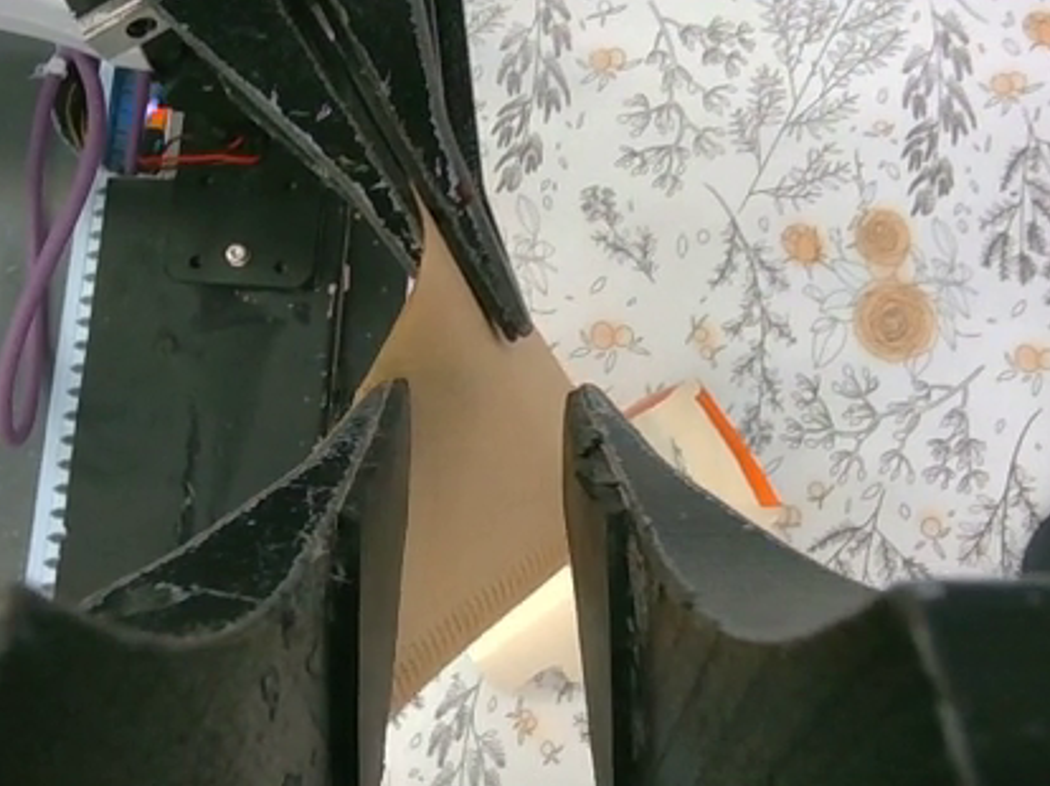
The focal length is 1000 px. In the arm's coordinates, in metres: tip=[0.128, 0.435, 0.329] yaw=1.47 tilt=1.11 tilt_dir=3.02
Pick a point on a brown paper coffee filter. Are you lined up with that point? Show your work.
Brown paper coffee filter: pixel (488, 394)
Going straight down, the gripper lands at: (482, 418)
Offset right in the image: about 0.000 m
Offset up in the image: about 0.005 m
Image right, in the arm's axes = (cos(yaw), sin(yaw)) = (cos(1.47), sin(1.47)) = (0.101, 0.995)
Image up, in the arm's axes = (-sin(yaw), cos(yaw)) = (-0.995, 0.101)
Move = offset right * image right + offset up * image up = 0.000 * (0.101, 0.995) + 0.005 * (-0.995, 0.101) = (-0.005, 0.001) m
Goal = tip + move = (0.128, 0.435) + (-0.005, 0.001) = (0.123, 0.436) m
Length of the move = sqrt((-0.005)^2 + 0.001^2) = 0.005 m
Lined up (within 0.02 m)? 0.005 < 0.02, so yes
